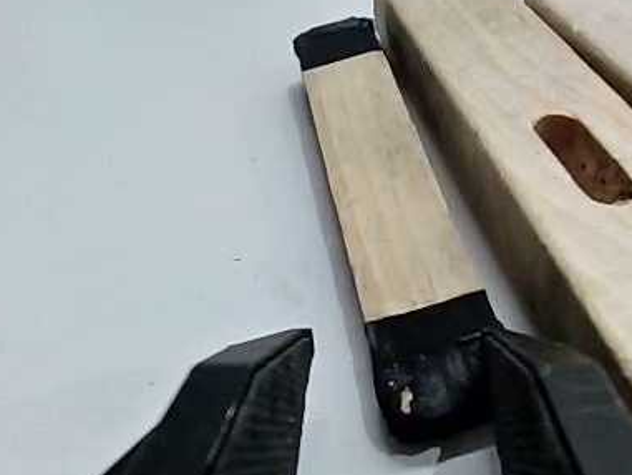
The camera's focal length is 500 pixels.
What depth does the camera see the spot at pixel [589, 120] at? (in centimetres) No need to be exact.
Around 11 cm

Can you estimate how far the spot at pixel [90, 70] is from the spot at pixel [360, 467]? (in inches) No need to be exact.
Around 8 in

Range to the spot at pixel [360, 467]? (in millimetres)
Around 86 mm

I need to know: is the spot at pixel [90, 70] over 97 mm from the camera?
Yep

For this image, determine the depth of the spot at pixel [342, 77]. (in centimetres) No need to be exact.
Around 16 cm

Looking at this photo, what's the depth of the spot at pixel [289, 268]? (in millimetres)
Around 125 mm

